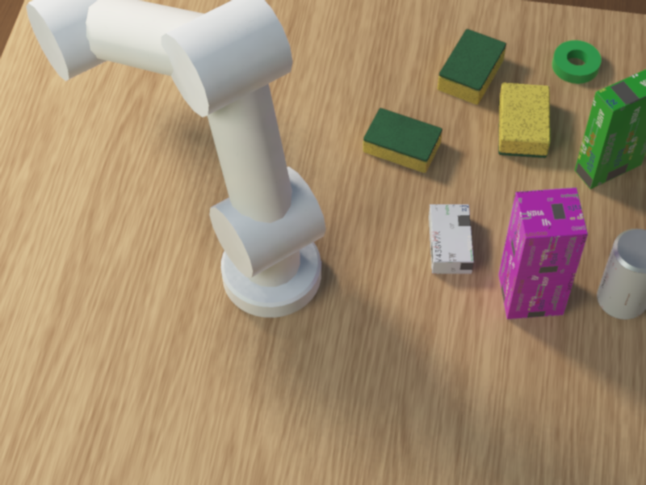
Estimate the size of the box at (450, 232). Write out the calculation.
Real size ≈ 9.7 cm
Edges: (449, 204), (453, 273)
Apparent size = √((453 - 449)² + (273 - 204)²) = 69 px
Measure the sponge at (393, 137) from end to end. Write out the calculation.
Real size ≈ 10.1 cm
Edges: (368, 129), (436, 151)
Apparent size = √((436 - 368)² + (151 - 129)²) = 71 px
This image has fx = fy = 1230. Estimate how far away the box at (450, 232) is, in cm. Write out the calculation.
Depth = focal length · real size / apparent size = 1230 · 9.7 / 69 = 172.9 cm
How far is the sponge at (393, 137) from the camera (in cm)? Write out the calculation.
Depth = focal length · real size / apparent size = 1230 · 10.1 / 71 = 175.0 cm
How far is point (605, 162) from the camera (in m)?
1.683
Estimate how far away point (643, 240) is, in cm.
153.1
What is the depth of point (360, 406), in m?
1.544
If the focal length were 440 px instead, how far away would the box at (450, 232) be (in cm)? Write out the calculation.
Depth = focal length · real size / apparent size = 440 · 9.7 / 69 = 61.9 cm
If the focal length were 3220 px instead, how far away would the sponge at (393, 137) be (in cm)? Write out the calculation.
Depth = focal length · real size / apparent size = 3220 · 10.1 / 71 = 458.1 cm
